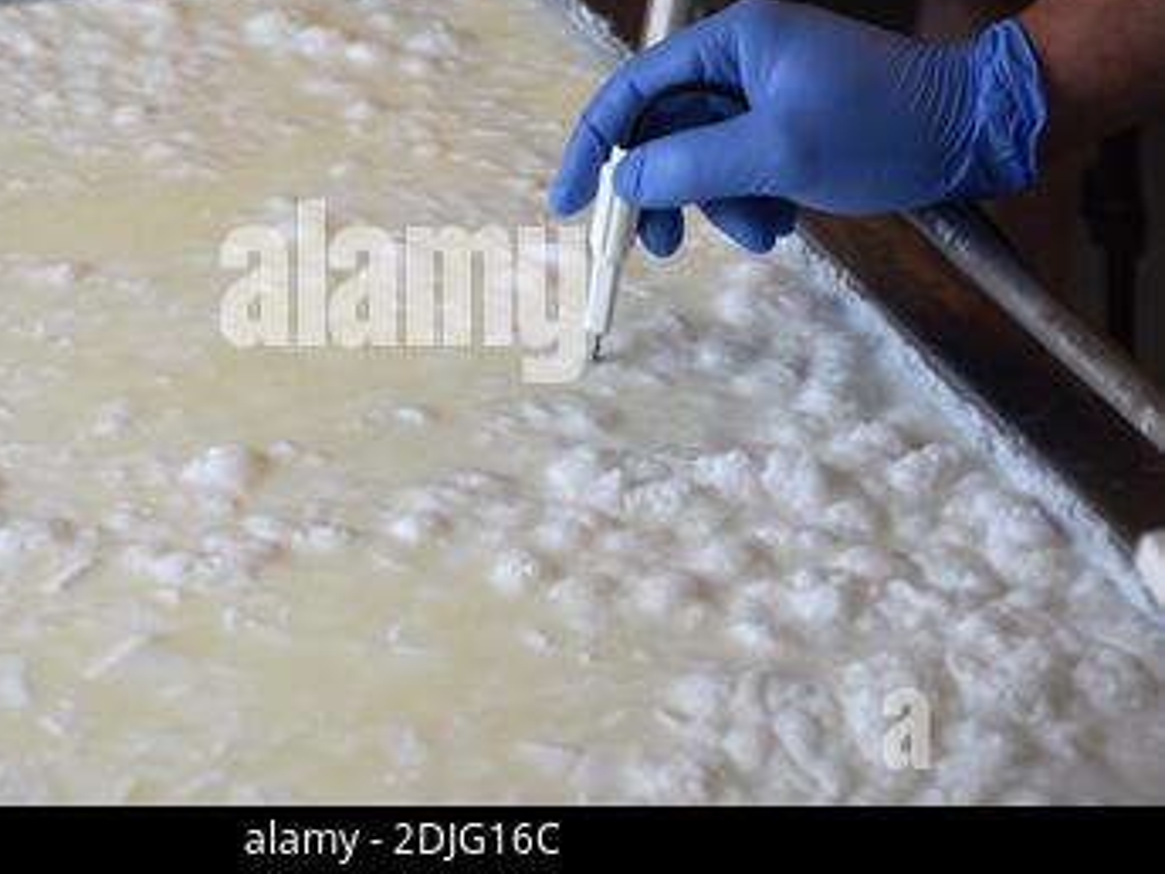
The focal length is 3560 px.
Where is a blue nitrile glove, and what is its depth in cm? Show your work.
Pixel: (807, 123)
Opposite edges: (567, 147), (1044, 103)
Size in pixels = √((1044 − 567)² + (147 − 103)²) = 479 px
True size ≈ 18.0 cm
Depth = focal length × true size / size in pixels = 3560 × 18.0 / 479 = 133.8 cm
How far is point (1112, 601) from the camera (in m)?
1.199
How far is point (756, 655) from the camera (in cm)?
118.5
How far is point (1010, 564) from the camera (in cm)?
121.6
